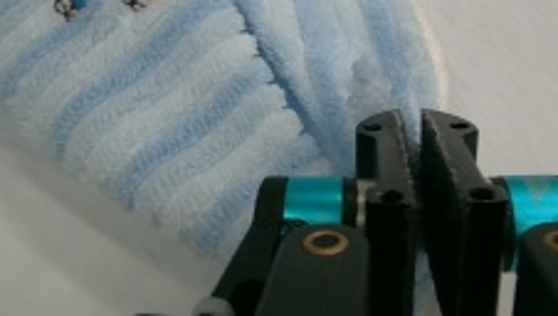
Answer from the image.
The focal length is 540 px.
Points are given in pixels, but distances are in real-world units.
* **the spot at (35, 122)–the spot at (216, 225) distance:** 1.9 inches
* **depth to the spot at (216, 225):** 4.1 inches
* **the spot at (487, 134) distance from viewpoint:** 4.9 inches
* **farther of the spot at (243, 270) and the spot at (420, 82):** The spot at (420, 82)
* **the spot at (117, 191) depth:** 4.3 inches
